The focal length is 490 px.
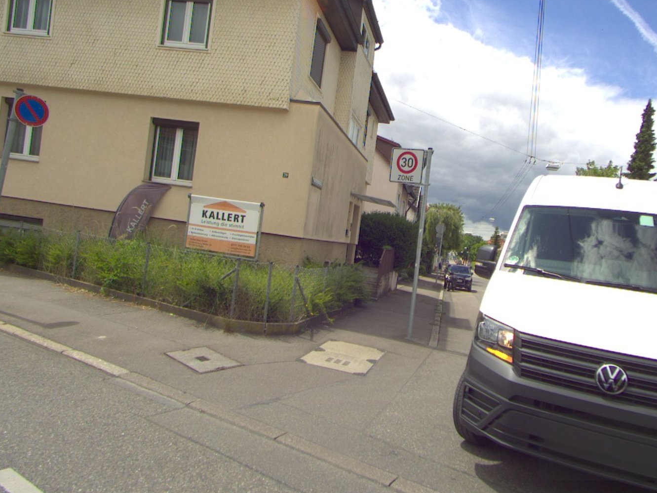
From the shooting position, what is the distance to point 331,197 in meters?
12.4

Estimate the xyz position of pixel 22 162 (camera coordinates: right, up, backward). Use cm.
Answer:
(-708, 189, -1218)

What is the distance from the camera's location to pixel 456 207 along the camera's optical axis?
5528cm

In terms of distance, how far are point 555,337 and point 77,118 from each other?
467 inches

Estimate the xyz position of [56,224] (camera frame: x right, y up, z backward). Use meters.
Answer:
(-6.25, 0.49, -11.98)

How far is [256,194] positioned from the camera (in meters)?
10.8

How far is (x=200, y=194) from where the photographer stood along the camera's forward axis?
11.1 metres

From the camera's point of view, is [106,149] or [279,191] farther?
[106,149]

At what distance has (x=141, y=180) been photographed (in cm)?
1143

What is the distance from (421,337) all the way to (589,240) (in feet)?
14.3

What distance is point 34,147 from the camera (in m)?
12.6

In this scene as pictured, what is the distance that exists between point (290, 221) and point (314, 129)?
77.2 inches

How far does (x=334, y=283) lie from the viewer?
30.8 feet

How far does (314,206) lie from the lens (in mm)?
10967

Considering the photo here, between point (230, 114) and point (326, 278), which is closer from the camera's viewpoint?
point (326, 278)

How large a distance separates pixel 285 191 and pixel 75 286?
4240 millimetres

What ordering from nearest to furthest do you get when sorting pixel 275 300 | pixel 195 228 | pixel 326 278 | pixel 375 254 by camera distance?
pixel 275 300 → pixel 326 278 → pixel 195 228 → pixel 375 254

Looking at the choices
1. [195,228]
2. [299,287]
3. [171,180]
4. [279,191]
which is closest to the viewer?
[299,287]

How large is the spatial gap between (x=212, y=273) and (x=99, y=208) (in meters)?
5.29

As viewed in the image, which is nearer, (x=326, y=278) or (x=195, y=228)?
(x=326, y=278)

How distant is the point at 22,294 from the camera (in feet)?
27.3

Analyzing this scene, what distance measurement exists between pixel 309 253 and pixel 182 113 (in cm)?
410

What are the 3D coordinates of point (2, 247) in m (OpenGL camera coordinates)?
(-6.41, -0.03, -10.35)
